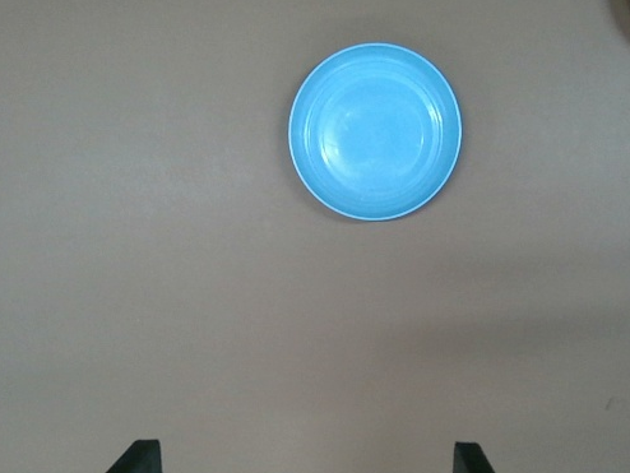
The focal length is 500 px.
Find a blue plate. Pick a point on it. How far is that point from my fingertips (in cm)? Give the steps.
Where the fingertips would meet: at (307, 470), depth ≈ 16.4 cm
Blue plate: at (375, 121), depth ≈ 58.3 cm
Forward = object depth - fingertip depth = 58.3 - 16.4 = 41.9 cm
Right of the fingertips ≈ 5.4 cm
Down from the fingertips ≈ -25.3 cm
Total distance = √(forward² + right² + down²) = √(41.9² + 5.4² + (-25.3)²) = 49.2 cm
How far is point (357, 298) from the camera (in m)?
0.622
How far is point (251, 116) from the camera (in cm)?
59.1
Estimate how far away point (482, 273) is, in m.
0.616
